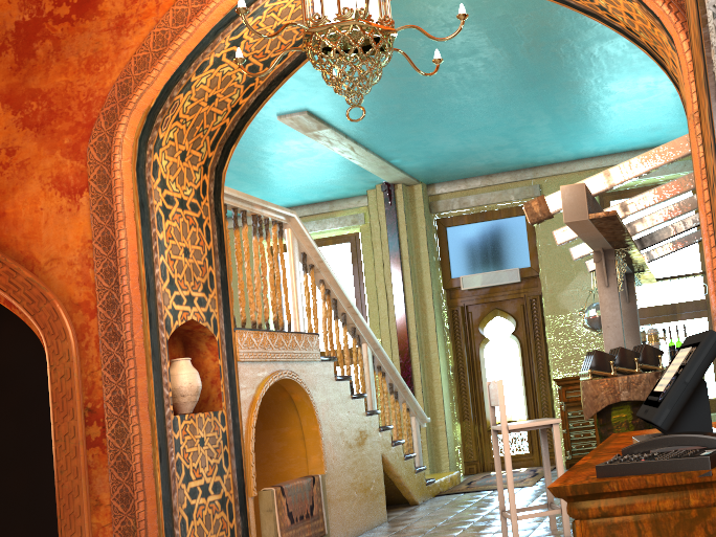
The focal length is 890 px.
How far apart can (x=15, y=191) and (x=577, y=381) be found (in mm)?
7842

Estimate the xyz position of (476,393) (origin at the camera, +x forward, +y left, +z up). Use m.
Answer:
(13.39, -1.81, -1.89)

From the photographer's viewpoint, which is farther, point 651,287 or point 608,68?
point 651,287

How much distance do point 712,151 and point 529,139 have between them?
31.7 ft

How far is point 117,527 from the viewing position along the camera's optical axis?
6.02 m

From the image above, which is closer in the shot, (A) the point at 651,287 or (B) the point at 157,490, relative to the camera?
(B) the point at 157,490

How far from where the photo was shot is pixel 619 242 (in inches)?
281

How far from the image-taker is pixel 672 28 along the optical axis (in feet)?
16.4

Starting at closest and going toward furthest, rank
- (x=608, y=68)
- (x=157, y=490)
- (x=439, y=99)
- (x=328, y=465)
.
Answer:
(x=157, y=490) < (x=328, y=465) < (x=608, y=68) < (x=439, y=99)

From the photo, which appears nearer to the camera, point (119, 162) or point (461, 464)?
point (119, 162)

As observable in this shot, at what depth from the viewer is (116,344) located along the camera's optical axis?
6158 millimetres

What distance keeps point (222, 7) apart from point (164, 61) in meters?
0.50

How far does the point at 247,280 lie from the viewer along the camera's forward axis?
305 inches

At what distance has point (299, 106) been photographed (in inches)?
385

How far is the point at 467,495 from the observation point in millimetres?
10692

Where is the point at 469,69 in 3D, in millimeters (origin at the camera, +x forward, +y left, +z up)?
(8970, -1081, 1983)

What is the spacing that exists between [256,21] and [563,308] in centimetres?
766

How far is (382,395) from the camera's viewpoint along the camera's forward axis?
10.2 meters

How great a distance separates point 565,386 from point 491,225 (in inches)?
112

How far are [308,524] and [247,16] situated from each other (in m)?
4.07

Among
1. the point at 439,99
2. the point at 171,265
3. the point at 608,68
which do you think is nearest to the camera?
the point at 171,265

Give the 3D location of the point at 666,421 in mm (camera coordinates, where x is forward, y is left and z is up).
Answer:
(2241, -813, -404)

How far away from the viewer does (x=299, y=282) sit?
856 cm
